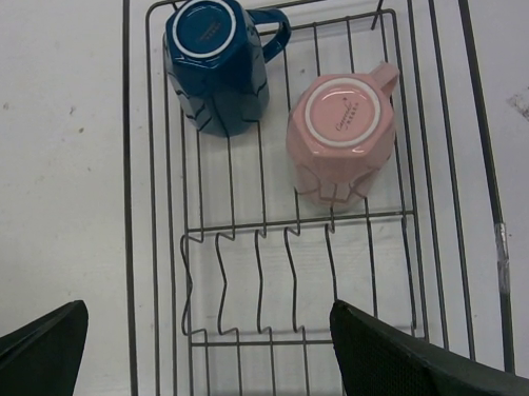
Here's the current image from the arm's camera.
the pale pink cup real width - 7.0 cm
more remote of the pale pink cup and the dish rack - the dish rack
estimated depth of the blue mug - 29.2 cm
